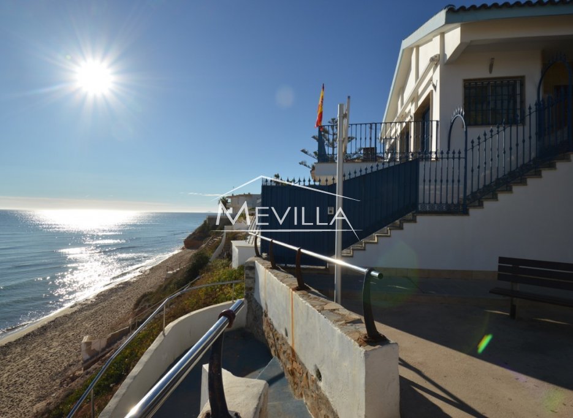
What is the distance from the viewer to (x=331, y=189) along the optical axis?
8141 mm

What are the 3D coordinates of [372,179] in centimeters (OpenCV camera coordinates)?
(228, -79, 794)

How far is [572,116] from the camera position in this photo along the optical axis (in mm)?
8320

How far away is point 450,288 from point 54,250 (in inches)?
2933

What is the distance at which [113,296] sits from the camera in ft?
92.1

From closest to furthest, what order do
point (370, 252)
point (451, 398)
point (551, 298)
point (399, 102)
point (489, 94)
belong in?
point (451, 398), point (551, 298), point (370, 252), point (489, 94), point (399, 102)

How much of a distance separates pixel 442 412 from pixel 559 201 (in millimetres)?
6619

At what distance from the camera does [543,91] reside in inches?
371

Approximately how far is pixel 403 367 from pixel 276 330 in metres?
2.24

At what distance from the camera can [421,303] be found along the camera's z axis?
5.65m

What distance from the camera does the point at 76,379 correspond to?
12.7 meters

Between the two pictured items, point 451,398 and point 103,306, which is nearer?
point 451,398

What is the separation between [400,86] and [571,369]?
14.9 meters

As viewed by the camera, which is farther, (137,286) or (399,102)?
(137,286)

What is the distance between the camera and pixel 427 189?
8.22 meters

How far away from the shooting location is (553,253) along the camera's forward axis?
679 centimetres

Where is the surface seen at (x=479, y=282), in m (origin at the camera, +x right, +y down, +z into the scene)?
(4.34, 1.66, 6.72)

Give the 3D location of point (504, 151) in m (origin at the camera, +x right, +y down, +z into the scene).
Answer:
(5.54, -1.46, 7.59)

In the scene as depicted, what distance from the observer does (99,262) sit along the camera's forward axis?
4894cm

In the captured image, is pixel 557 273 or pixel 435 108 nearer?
pixel 557 273

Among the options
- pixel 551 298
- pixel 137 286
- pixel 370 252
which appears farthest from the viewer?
pixel 137 286

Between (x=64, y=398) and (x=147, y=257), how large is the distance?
150 feet

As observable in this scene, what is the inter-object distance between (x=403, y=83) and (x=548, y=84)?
21.6 ft
